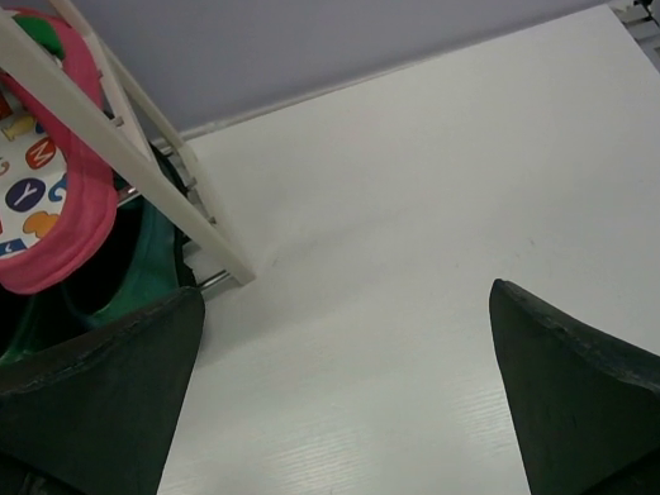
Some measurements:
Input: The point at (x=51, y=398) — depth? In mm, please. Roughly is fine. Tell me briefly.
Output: In camera coordinates, the point at (x=51, y=398) has a depth of 82 mm.
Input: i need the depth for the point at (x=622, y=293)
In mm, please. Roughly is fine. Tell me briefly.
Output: From the viewpoint of this photo, the point at (x=622, y=293) is 427 mm away.
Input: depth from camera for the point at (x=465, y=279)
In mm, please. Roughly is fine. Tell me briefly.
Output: The point at (x=465, y=279) is at a depth of 464 mm.
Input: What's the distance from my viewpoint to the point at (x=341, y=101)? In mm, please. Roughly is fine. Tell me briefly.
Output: Along the camera's viewing axis, the point at (x=341, y=101) is 582 mm out.
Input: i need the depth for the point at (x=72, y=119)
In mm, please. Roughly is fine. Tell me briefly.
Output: The distance from the camera to the point at (x=72, y=119) is 277 mm.
